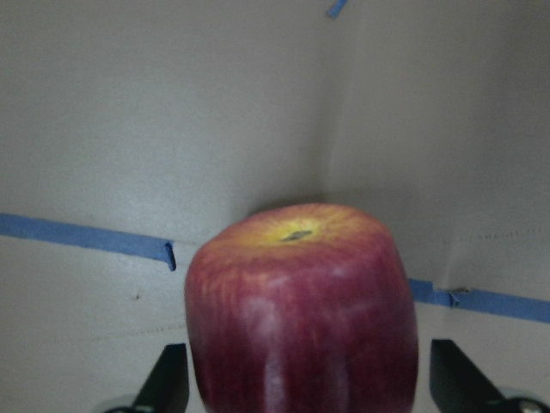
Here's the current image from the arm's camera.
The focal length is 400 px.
What's the z-distance of the spot at pixel (263,246) from the camera? Round it. Write numbers in words. Answer: five inches
what depth is the spot at pixel (58,30) at
Round it. Write numbers in words. Answer: six inches
Determine whether the spot at pixel (382,249) is positioned farther from the camera than the spot at pixel (37,195). Answer: nope
Give the depth of the spot at pixel (179,148) relative to the camera. Round it. Write numbers in words. Answer: six inches
